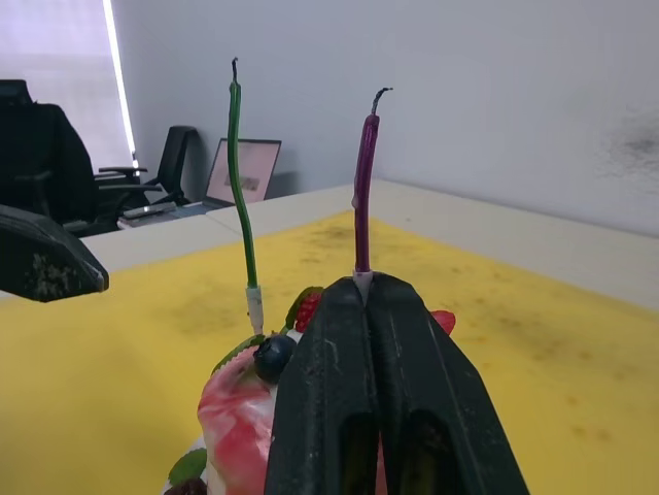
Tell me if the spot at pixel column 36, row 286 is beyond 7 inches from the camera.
No
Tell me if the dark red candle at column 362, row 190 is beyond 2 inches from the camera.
Yes
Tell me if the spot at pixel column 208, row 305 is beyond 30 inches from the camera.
No
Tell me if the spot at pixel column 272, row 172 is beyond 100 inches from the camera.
No
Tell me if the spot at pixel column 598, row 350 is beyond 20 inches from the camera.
No
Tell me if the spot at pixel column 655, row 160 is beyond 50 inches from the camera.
No
